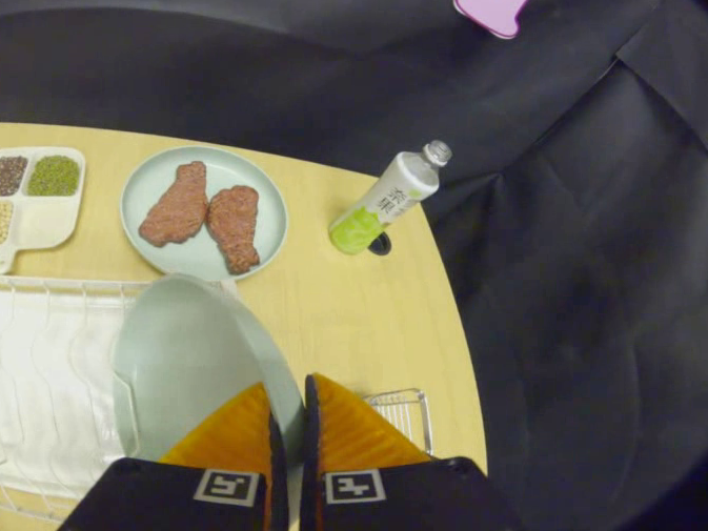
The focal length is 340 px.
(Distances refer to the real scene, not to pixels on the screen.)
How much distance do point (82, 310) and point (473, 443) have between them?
1.837ft

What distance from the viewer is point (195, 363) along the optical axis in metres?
0.195

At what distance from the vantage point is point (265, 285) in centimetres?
39.9

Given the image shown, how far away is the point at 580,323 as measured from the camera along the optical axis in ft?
2.237

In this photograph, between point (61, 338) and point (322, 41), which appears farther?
point (322, 41)

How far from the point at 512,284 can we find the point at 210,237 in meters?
0.768

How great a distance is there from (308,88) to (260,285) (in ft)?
1.211

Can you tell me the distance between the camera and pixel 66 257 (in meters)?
0.270

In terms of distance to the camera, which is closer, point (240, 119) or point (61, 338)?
point (61, 338)

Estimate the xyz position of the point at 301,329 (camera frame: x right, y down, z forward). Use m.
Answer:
(-0.061, 0.088, 0.395)

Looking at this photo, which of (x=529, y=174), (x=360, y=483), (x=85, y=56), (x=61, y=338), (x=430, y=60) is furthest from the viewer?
(x=529, y=174)

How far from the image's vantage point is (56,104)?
306mm

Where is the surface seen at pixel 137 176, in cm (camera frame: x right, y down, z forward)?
(-26.5, -12.6, 34.3)

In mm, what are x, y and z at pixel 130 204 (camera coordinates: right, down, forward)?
(-262, -82, 333)

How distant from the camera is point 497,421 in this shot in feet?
2.753

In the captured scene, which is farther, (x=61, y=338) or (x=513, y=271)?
(x=513, y=271)

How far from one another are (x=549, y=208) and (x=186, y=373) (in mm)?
859

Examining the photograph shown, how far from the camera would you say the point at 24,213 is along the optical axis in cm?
24.4

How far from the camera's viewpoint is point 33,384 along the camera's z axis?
18.8cm

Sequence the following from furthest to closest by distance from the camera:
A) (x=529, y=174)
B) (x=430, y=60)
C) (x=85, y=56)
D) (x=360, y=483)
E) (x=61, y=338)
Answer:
(x=529, y=174), (x=430, y=60), (x=85, y=56), (x=61, y=338), (x=360, y=483)

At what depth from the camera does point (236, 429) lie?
9.8 cm

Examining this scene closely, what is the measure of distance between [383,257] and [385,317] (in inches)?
4.41

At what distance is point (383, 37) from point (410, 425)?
64.0 centimetres
